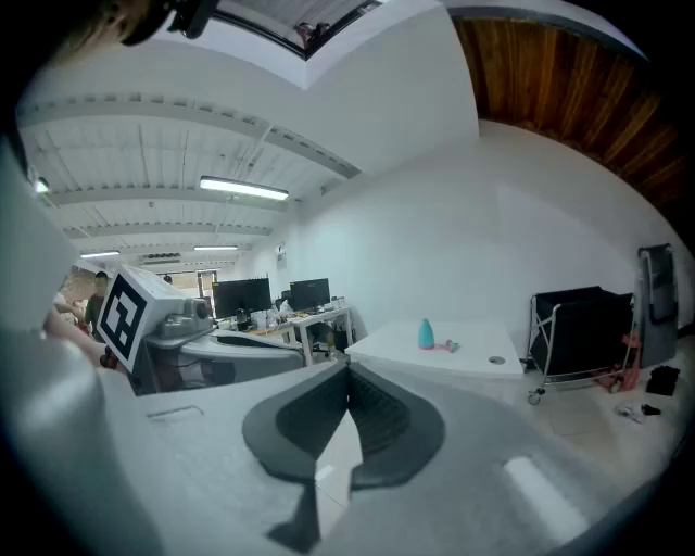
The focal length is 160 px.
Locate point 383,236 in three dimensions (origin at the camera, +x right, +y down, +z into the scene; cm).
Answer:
(41.7, -49.4, 192.9)

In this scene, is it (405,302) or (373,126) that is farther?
(405,302)

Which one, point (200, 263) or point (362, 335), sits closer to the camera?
point (362, 335)

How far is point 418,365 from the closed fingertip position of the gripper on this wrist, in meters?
0.613

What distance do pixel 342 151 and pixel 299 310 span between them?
1.819 metres

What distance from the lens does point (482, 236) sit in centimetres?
126.0

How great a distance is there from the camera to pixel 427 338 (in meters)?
0.669

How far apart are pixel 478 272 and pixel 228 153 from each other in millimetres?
2984

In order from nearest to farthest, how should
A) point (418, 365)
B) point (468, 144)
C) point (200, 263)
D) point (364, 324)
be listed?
point (418, 365), point (468, 144), point (364, 324), point (200, 263)

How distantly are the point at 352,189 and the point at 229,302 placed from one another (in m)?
2.057

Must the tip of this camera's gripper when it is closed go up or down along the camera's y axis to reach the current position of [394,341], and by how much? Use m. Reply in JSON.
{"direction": "down", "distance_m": 0.296}

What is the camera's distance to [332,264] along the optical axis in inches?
98.99

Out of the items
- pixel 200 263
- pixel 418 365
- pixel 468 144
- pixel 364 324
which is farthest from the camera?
pixel 200 263

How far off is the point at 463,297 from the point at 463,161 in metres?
1.375

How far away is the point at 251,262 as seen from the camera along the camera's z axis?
4.657 meters

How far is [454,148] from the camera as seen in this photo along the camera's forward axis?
1277 mm

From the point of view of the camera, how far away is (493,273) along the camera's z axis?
48.30 inches

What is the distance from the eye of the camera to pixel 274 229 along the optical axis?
3.419 m

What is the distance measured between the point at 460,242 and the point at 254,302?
2126mm

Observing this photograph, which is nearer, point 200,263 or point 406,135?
point 406,135

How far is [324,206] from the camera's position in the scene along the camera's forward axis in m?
2.542

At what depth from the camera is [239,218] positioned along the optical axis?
10.395 feet

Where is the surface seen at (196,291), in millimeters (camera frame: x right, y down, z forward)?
(-4453, 423, 3742)

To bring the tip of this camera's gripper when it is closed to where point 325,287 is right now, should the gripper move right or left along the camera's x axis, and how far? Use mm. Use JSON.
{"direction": "left", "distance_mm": 315}

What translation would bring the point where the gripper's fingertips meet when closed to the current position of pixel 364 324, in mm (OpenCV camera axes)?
(217, 609, 2143)

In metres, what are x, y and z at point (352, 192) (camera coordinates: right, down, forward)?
(0.043, -1.190, 2.168)

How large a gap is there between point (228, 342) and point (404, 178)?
2093mm
